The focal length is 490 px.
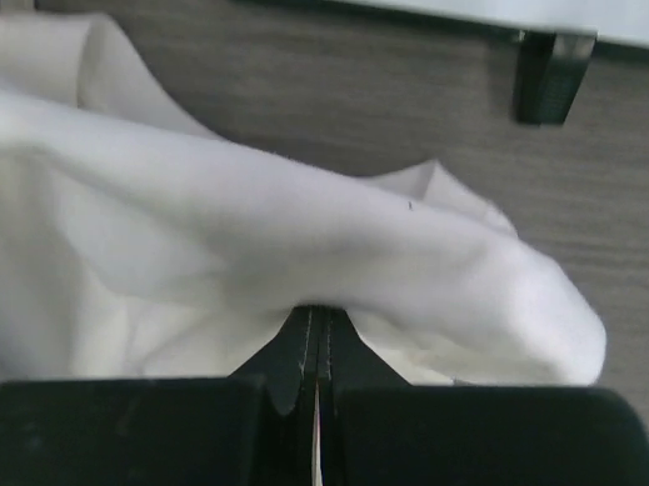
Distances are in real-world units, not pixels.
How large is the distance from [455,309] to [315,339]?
0.223 ft

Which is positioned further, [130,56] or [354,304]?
[130,56]

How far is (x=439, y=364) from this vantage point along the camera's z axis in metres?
0.17

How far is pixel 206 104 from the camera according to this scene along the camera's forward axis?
0.19m

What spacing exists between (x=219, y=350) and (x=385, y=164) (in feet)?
0.31

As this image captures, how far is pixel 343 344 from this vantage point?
10.5cm

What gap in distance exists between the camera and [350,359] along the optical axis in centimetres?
9.5

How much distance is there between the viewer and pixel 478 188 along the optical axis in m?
0.19

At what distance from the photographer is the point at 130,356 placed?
0.571 ft

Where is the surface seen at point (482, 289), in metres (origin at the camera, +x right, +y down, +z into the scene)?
(0.051, 0.015, 0.157)

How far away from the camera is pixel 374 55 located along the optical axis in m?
0.19

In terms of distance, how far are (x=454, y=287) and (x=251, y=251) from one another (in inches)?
2.62

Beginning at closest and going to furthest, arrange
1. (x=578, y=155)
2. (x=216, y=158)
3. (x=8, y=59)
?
(x=216, y=158)
(x=8, y=59)
(x=578, y=155)

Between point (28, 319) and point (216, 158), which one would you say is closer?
point (216, 158)

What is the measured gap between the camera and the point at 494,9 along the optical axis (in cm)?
16.1

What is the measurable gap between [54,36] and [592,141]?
7.90 inches

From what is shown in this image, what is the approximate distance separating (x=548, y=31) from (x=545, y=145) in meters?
0.04

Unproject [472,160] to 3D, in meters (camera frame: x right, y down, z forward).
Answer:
(0.058, -0.032, 0.191)

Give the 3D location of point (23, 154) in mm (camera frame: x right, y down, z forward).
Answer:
(-90, -27, 147)

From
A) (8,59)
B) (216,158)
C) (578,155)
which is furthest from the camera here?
(578,155)

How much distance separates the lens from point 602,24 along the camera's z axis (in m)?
0.16

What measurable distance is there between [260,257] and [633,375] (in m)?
0.16
